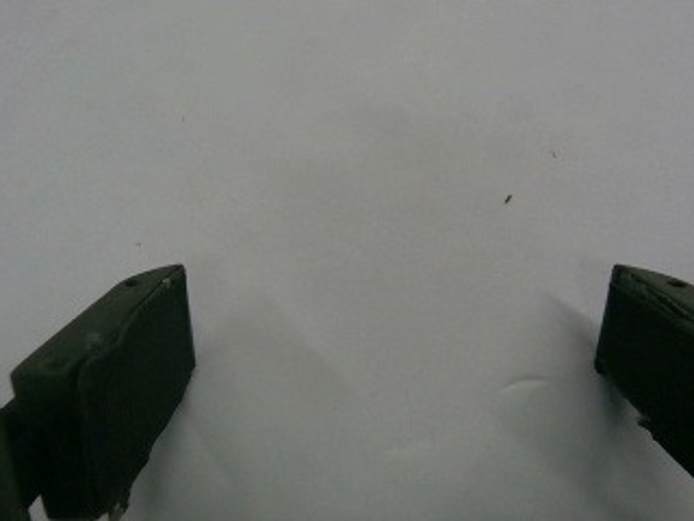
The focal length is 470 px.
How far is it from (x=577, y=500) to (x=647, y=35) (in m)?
0.138

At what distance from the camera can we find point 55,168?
0.125 metres

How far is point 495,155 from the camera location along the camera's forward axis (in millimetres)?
124

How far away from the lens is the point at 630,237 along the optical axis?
0.112 m

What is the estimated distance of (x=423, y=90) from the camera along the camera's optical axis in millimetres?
135

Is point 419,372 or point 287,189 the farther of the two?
point 287,189

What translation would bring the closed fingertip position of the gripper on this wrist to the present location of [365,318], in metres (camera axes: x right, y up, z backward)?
(-0.006, -0.006, 0.008)

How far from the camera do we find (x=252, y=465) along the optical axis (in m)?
0.091

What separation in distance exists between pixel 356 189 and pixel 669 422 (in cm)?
8.0

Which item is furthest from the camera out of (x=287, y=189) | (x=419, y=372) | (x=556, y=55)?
(x=556, y=55)

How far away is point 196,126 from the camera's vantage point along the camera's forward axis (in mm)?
130

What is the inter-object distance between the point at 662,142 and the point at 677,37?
0.045m

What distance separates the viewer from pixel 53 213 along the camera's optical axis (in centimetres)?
11.8

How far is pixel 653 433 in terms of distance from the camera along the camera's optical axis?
73 millimetres

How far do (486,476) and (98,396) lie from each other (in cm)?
6.9

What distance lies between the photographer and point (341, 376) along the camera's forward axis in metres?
0.098

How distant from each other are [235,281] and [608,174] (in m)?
0.098

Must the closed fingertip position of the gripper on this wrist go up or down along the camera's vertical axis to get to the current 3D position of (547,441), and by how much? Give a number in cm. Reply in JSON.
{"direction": "down", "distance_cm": 2.9}

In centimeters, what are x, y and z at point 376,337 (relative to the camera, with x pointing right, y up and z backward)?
(0.6, -1.7, -10.2)

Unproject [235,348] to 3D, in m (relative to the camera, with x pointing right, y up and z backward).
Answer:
(-0.024, -0.019, -0.101)

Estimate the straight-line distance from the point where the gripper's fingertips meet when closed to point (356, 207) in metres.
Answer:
0.022

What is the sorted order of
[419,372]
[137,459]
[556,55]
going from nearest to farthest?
[137,459] → [419,372] → [556,55]

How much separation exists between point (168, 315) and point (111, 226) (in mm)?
49

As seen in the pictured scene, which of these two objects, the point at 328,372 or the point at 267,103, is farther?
the point at 267,103

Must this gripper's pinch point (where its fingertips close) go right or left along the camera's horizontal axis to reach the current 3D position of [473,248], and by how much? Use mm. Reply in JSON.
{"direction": "right", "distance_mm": 20}

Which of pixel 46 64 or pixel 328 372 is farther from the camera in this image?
pixel 46 64

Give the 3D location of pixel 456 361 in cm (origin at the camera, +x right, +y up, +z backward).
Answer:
(2.3, -2.1, -9.9)
